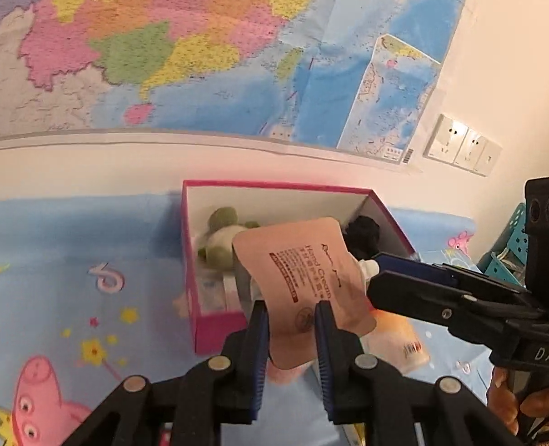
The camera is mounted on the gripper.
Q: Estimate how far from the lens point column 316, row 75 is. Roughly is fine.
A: Around 32 cm.
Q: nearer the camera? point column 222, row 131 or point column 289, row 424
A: Point column 289, row 424.
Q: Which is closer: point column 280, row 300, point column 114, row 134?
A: Point column 280, row 300.
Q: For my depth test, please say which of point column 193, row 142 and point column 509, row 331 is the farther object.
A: Point column 193, row 142.
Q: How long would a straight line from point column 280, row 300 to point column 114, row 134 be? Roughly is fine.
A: Around 31 cm.
